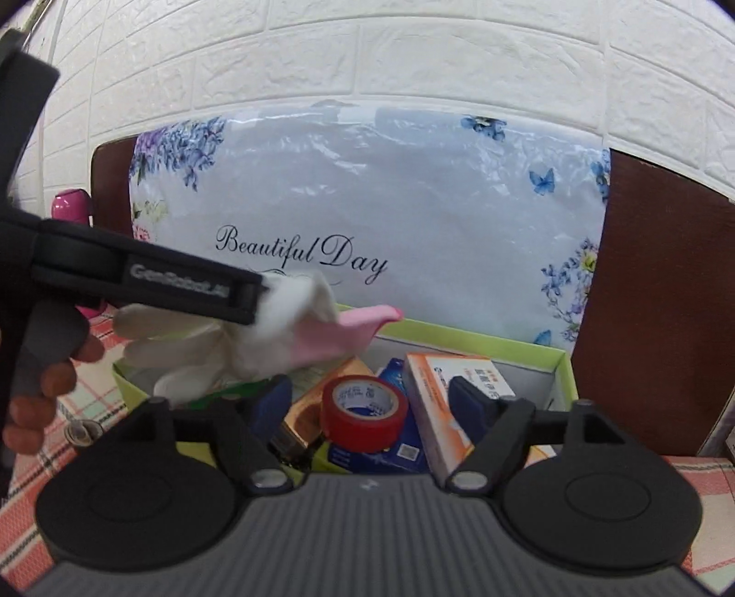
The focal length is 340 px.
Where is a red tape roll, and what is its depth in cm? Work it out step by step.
Location: (363, 411)
Edges: (321, 410), (405, 418)
Apparent span = sqrt((405 - 321)^2 + (418 - 410)^2) = 84 px
True span: about 4.4 cm
Depth = focal length * true span / apparent span = 340 * 4.4 / 84 = 17.8 cm
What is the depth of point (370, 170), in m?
0.239
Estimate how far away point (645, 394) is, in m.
0.213
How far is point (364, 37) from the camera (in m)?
0.224
